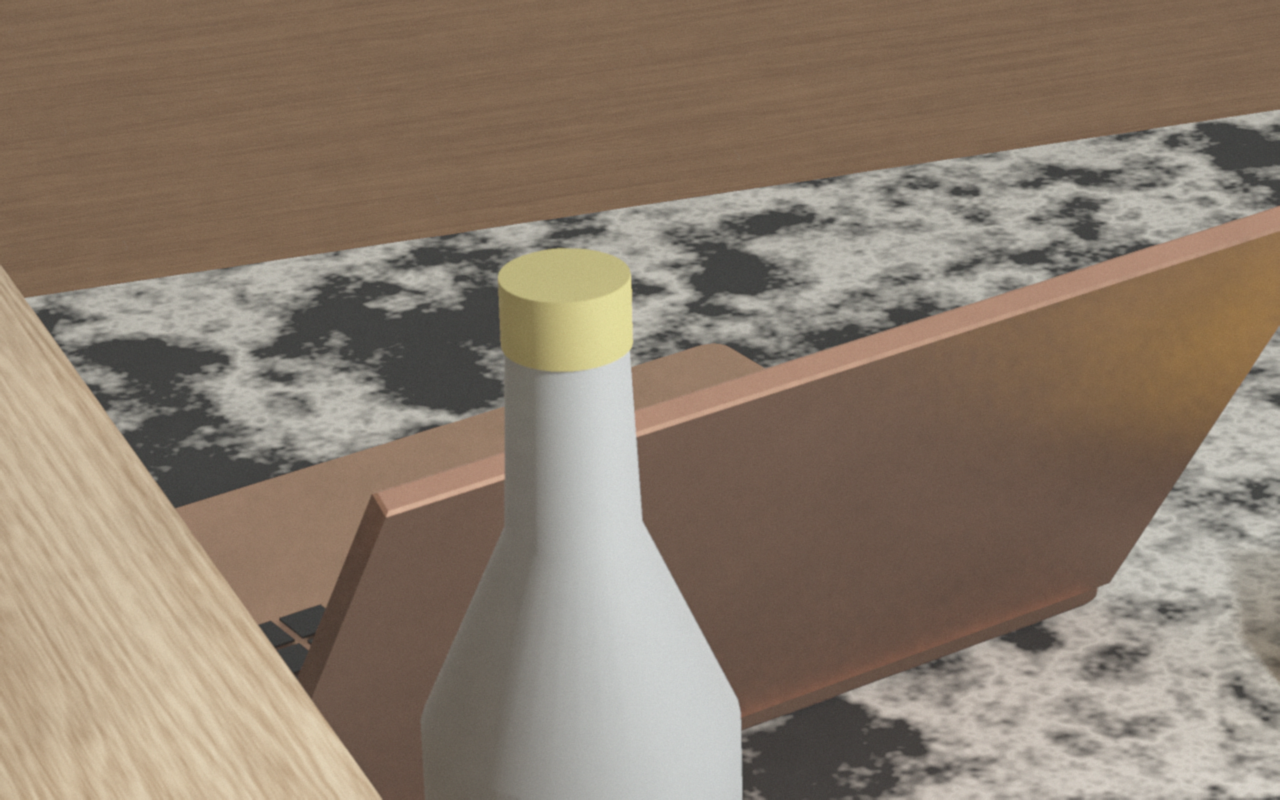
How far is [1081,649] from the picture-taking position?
55.73 inches

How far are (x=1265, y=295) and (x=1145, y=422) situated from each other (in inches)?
2.43

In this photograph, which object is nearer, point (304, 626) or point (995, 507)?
point (995, 507)

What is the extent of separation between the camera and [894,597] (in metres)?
1.35

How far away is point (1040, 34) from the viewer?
399.4 centimetres

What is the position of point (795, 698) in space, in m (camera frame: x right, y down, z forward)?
(0.050, 0.096, 1.379)

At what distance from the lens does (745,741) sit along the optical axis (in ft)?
4.49

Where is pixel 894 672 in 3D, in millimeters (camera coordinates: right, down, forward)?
(83, 89, 1400)

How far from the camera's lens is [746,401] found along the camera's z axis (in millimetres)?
1172

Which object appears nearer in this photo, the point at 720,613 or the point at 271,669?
the point at 271,669

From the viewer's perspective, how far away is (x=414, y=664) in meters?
1.20

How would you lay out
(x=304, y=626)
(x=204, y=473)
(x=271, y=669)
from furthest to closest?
(x=204, y=473)
(x=304, y=626)
(x=271, y=669)

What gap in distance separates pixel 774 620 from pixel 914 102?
8.420 feet

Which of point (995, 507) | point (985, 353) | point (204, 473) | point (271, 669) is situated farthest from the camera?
point (204, 473)

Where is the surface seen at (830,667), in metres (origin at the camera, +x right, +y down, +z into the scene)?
(0.061, 0.086, 1.372)

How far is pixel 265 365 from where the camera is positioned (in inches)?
64.19

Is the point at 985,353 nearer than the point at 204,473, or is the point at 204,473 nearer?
the point at 985,353

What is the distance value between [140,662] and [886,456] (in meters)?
0.43

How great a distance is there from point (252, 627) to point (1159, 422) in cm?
53.0

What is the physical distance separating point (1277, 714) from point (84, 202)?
2432 mm

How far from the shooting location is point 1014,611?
4.650ft

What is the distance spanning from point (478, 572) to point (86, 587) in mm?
290

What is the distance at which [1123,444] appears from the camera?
1344 mm
